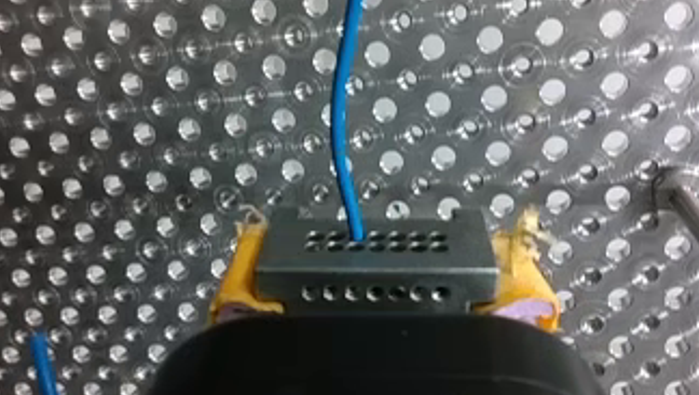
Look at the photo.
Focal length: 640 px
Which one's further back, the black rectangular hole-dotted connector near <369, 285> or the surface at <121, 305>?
the surface at <121, 305>
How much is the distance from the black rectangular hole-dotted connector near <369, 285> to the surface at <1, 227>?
0.245 m
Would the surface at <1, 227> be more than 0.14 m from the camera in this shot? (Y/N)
Y
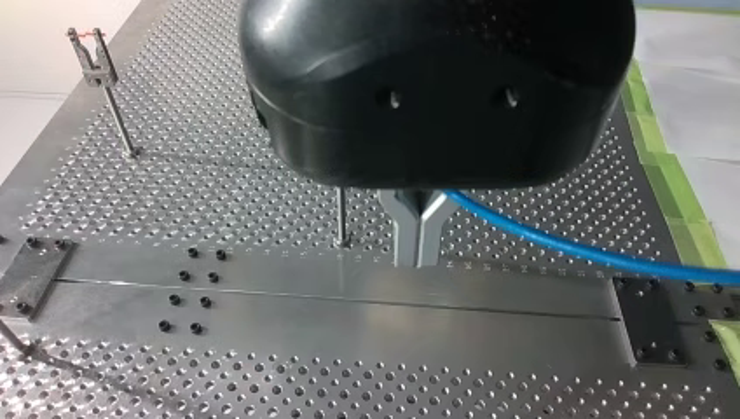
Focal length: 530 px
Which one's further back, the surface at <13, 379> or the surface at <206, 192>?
the surface at <206, 192>
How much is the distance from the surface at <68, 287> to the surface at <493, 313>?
0.430 m
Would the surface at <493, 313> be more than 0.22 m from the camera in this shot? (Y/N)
Y
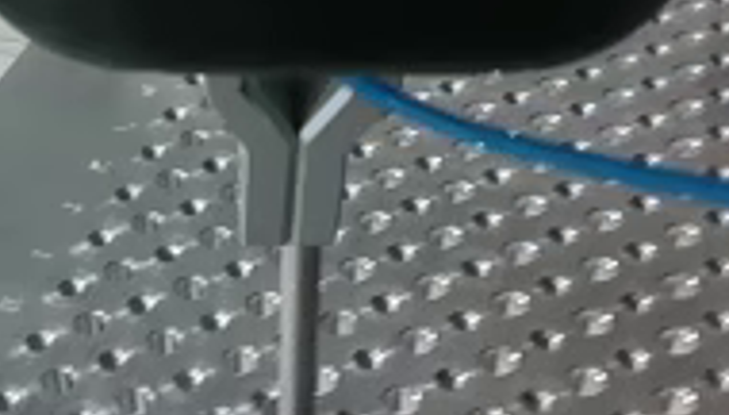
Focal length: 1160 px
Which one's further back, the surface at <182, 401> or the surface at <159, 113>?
the surface at <159, 113>
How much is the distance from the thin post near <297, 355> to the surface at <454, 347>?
0.064 m
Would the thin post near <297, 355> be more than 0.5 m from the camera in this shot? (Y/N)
N
